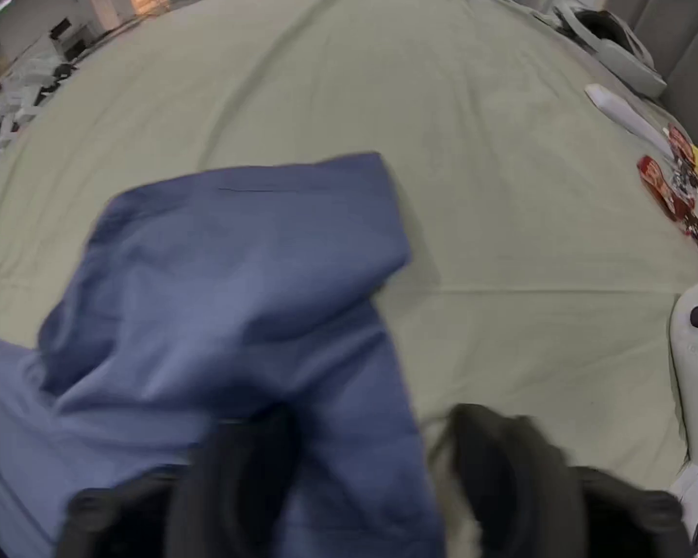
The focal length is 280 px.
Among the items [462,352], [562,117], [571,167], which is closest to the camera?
[462,352]

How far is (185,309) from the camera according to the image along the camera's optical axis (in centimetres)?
10.6

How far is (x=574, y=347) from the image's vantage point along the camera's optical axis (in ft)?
0.314

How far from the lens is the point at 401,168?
130mm

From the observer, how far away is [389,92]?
6.10 inches

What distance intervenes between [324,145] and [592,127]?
0.786 feet

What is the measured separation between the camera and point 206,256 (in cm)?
11.4

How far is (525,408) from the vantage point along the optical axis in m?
0.089

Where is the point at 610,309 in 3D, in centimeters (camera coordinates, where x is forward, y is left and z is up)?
(10.1, -13.8, -1.4)

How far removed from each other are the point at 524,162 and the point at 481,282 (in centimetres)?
9.0

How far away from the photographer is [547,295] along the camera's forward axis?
0.105m

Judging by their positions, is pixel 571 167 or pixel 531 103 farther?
pixel 531 103

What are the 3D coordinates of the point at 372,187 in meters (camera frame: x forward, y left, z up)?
(0.125, -0.010, 0.043)

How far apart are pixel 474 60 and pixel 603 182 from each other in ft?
0.507

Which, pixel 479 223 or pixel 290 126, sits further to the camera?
pixel 290 126

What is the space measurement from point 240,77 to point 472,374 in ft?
0.819

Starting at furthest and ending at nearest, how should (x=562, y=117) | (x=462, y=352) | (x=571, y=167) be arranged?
(x=562, y=117) → (x=571, y=167) → (x=462, y=352)

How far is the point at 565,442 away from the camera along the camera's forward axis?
3.20 inches

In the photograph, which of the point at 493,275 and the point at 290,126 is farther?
the point at 290,126

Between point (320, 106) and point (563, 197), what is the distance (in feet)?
0.512

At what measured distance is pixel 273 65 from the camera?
0.175 meters

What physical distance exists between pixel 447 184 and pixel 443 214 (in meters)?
0.019

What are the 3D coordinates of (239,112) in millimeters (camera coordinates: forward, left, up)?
(152, 73, 108)
